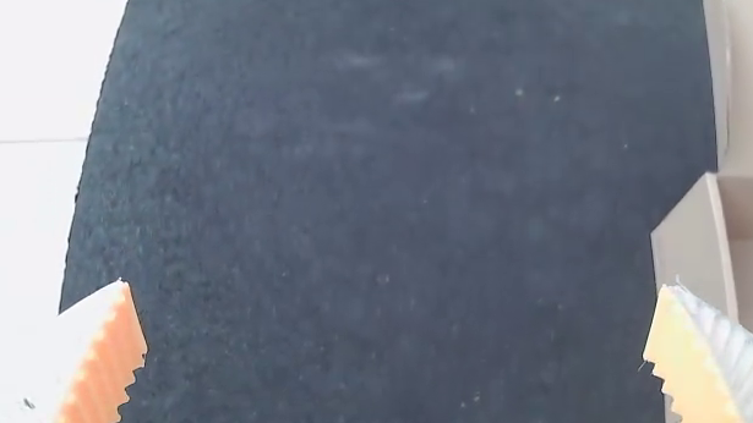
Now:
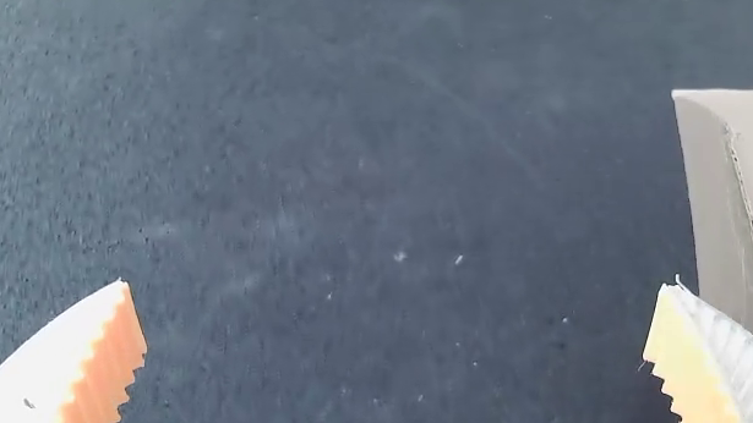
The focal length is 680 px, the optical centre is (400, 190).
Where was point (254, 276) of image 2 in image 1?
[422, 92]
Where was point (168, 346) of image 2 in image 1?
[357, 129]
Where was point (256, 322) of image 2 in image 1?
[422, 118]
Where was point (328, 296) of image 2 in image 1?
[472, 108]
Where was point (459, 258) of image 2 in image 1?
[558, 97]
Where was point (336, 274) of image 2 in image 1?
[478, 96]
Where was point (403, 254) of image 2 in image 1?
[522, 90]
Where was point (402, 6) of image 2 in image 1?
out of view
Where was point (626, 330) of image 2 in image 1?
[668, 159]
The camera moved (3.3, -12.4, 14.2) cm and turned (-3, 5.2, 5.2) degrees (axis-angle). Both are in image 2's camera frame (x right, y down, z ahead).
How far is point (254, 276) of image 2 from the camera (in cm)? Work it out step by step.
In image 1: (422, 92)
Lens distortion: small
Without the rotation = (422, 92) rotated by (3, -5.2, -5.2) degrees = (350, 56)
Parallax in y = 56 - 276 = -220 px
Pixels from centre = 56 - 190 = -134 px
Depth = (focal length · move down - pixels from centre · move ahead) / parallax = (680 · (-12.4) - (-134) · 14.2) / (-220) = (-8432 - (-1902.8)) / (-220) = -6529.2 / (-220) = 29.7 cm
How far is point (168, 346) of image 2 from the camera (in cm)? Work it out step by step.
In image 1: (357, 129)
Lens distortion: too large to triangulate
Estimated depth ≈ 27.5 cm
